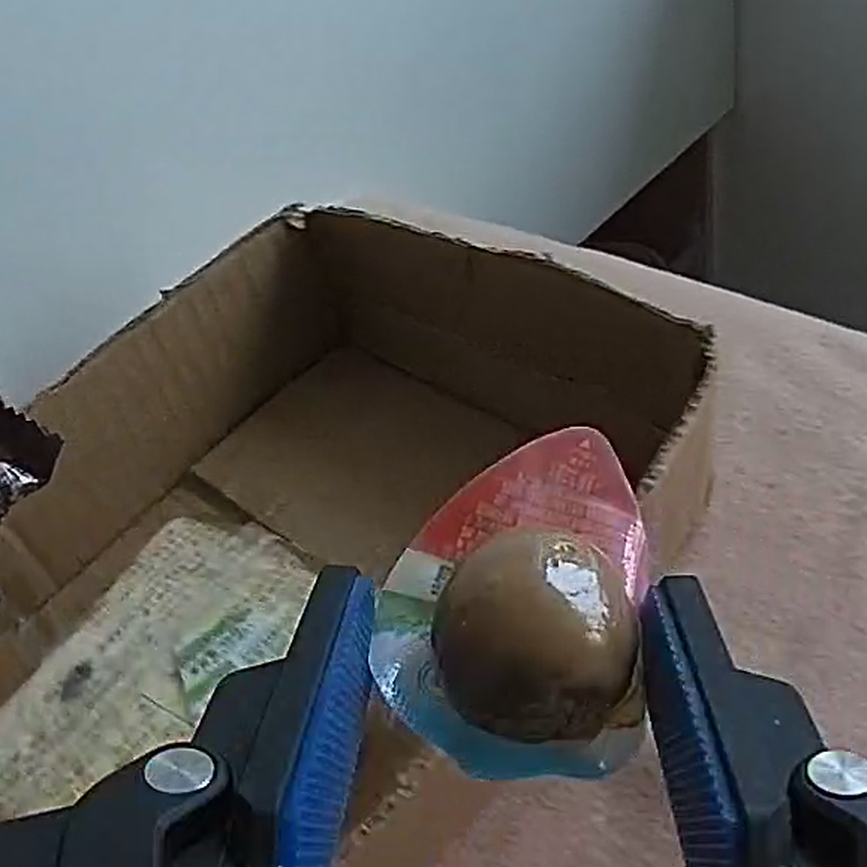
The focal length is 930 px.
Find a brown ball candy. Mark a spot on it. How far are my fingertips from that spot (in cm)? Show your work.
Where the fingertips would meet: pixel (505, 617), depth ≈ 12.9 cm
Brown ball candy: pixel (538, 635), depth ≈ 10.4 cm
Ahead = object depth - fingertip depth = 10.4 - 12.9 = -2.5 cm
Right of the fingertips ≈ 0.4 cm
Down from the fingertips ≈ -0.5 cm
Total distance = sqrt(ahead^2 + right^2 + down^2) = sqrt((-2.5)^2 + 0.4^2 + (-0.5)^2) = 2.6 cm
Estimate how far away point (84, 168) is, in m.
0.324
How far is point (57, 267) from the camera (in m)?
0.329
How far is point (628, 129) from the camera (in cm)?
63.9
